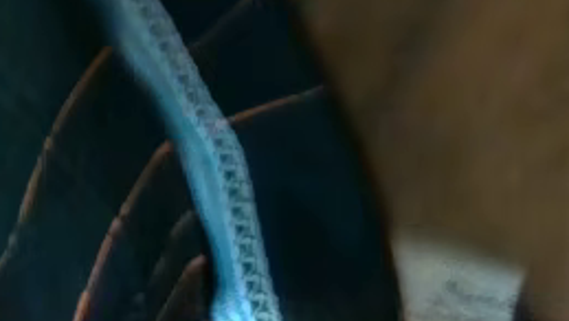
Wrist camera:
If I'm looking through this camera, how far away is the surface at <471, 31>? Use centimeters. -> Close to 8.1 cm.
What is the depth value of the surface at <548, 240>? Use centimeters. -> Depth: 8.9 cm.
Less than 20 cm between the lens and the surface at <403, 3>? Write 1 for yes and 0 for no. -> 1
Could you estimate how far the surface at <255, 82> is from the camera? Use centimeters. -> Depth: 9.2 cm.
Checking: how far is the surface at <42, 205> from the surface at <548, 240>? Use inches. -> 2.9 in
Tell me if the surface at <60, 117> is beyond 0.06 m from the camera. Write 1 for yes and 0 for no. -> 1
